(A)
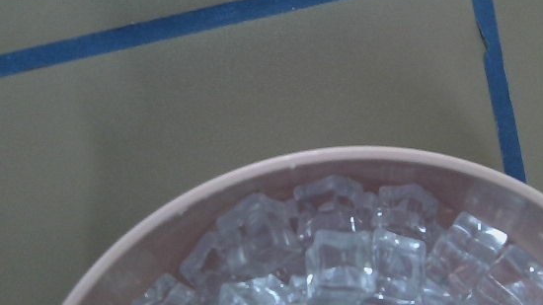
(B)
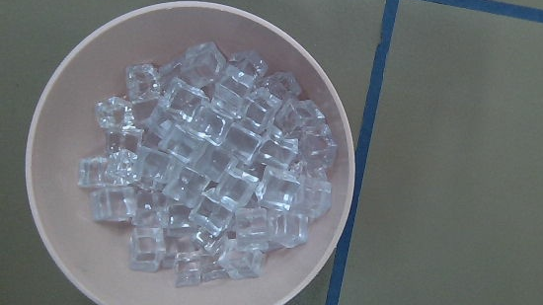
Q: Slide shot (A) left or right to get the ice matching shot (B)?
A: left
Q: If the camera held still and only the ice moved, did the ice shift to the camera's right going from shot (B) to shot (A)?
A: yes
